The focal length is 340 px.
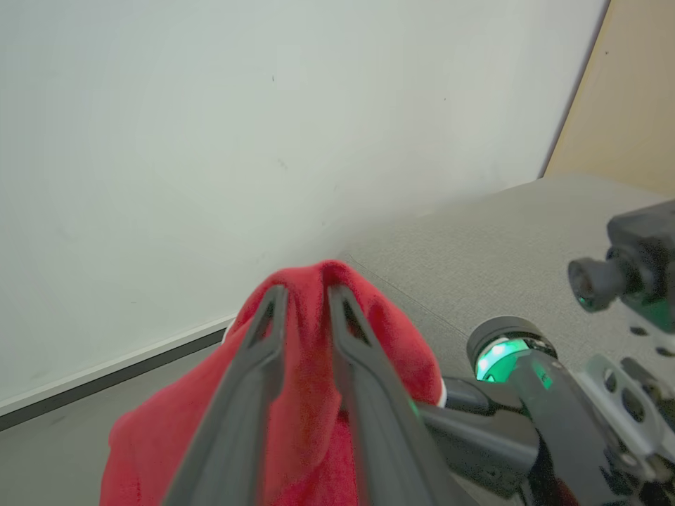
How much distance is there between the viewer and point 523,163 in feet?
4.925

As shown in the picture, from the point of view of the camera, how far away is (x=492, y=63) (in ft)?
3.433

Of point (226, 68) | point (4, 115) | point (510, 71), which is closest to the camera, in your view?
point (4, 115)

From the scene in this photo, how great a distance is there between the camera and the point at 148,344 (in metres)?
0.712

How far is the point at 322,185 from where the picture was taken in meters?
0.846

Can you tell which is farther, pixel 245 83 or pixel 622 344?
pixel 245 83

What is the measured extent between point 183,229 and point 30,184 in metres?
0.255

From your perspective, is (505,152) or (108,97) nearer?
(108,97)

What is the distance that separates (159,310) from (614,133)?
1.616 m

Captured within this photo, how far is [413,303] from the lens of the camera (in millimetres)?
555

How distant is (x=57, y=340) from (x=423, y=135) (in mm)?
1004

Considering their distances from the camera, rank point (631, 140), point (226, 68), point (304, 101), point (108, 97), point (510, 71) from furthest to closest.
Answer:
1. point (631, 140)
2. point (510, 71)
3. point (304, 101)
4. point (226, 68)
5. point (108, 97)

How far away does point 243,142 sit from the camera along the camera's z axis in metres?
0.667

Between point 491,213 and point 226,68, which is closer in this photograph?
point 226,68

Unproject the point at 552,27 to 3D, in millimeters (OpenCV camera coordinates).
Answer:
(689, -725, 1167)

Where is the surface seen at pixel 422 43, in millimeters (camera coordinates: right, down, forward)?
(202, -500, 850)

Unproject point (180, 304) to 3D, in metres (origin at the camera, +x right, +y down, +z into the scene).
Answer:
(-0.348, 0.115, 0.725)

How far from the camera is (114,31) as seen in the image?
46.6 centimetres

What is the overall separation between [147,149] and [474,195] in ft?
3.739

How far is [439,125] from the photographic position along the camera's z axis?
102.2 cm

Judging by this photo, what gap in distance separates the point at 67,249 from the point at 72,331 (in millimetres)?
174

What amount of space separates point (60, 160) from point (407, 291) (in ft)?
1.909

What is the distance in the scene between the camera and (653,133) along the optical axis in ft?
4.106
